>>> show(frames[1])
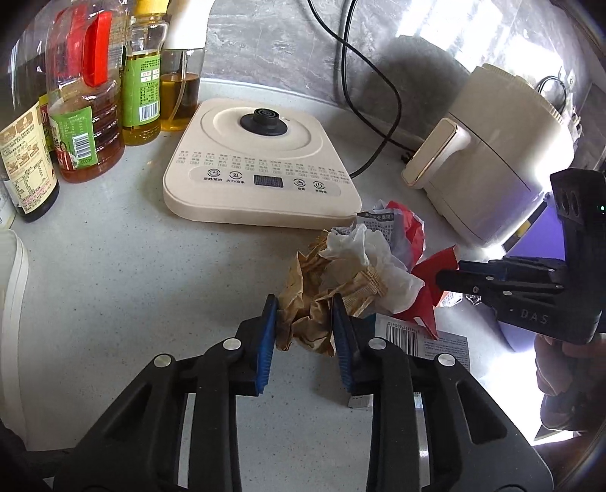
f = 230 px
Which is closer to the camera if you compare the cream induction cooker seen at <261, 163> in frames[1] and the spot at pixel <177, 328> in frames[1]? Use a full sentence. Checking the cream induction cooker seen at <261, 163> in frames[1] against the spot at pixel <177, 328> in frames[1], the one with less depth is the spot at pixel <177, 328> in frames[1].
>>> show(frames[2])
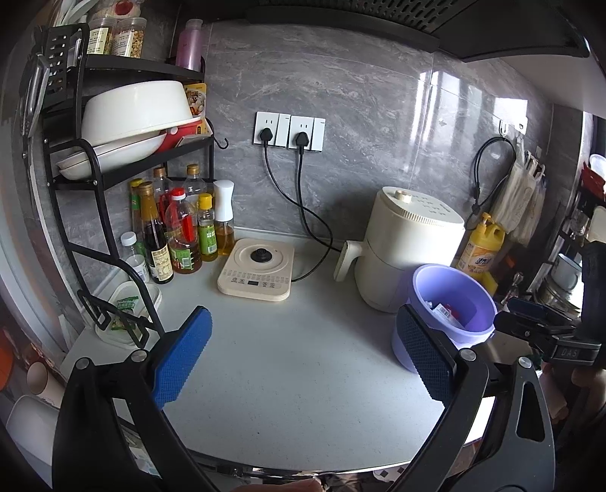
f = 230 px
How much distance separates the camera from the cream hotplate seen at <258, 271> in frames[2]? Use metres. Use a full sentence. The distance between the lens and the cream hotplate seen at <258, 271> in frames[2] is 0.565 meters.
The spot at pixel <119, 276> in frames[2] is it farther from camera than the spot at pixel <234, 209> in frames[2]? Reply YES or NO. NO
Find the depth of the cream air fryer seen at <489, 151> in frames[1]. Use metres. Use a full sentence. The estimated depth of the cream air fryer seen at <489, 151> in frames[1] from the camera is 0.213 meters.
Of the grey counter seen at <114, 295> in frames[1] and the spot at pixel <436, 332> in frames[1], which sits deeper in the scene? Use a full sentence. Between the grey counter seen at <114, 295> in frames[1] and the spot at pixel <436, 332> in frames[1], the object deeper in the scene is the spot at pixel <436, 332> in frames[1].
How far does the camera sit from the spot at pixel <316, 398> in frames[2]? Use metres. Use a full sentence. The distance between the lens and the spot at pixel <316, 398> in frames[2] is 0.331 meters.
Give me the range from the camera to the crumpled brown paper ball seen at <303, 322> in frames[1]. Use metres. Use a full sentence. Judging by eye, the crumpled brown paper ball seen at <303, 322> in frames[1] is 0.112 meters from the camera.
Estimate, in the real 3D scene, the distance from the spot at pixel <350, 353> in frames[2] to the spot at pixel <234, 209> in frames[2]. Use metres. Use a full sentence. The 3D distance between the spot at pixel <350, 353> in frames[2] and the spot at pixel <234, 209> in frames[2] comes to 0.497 meters.
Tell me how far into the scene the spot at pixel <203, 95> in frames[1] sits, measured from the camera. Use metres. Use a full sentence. The spot at pixel <203, 95> in frames[1] has a depth from the camera of 0.263 meters.
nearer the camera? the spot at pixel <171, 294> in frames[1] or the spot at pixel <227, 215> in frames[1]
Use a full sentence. For the spot at pixel <171, 294> in frames[1] versus the spot at pixel <227, 215> in frames[1], closer to the camera is the spot at pixel <171, 294> in frames[1].
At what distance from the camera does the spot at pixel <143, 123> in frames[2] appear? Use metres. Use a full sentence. The z-distance from the camera to the spot at pixel <143, 123> in frames[2] is 0.214 meters.
